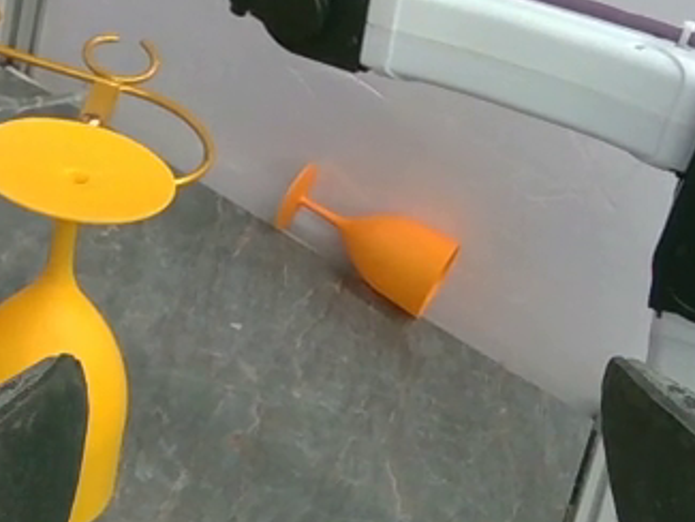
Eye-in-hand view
Which one is deeper in the image, point (50, 11) or point (281, 358)?

point (50, 11)

how far is it point (606, 163) to point (170, 424)
Use millimetres. No need to be exact. Digits only.

434

Is point (170, 424) nearer to the camera than point (505, 262), or the other way round?

point (170, 424)

Estimate the camera's range to point (255, 503). Use millimetres. No need to be exact. Digits only.

686

